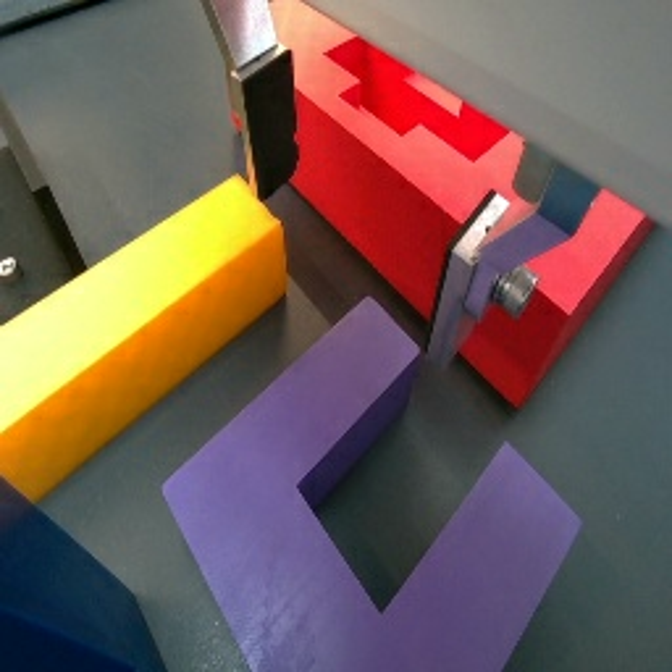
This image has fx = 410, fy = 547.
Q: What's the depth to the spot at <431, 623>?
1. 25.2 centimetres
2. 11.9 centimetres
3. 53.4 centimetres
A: 2
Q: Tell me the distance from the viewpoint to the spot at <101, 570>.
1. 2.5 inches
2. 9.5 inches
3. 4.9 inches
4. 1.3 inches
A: 3
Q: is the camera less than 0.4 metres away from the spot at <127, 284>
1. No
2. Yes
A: 2
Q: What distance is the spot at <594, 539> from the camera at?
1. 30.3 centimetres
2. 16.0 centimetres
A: 2
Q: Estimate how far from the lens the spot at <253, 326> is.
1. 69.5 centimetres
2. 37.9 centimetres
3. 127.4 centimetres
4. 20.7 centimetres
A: 4
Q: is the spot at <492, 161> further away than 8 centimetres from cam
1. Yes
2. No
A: 1
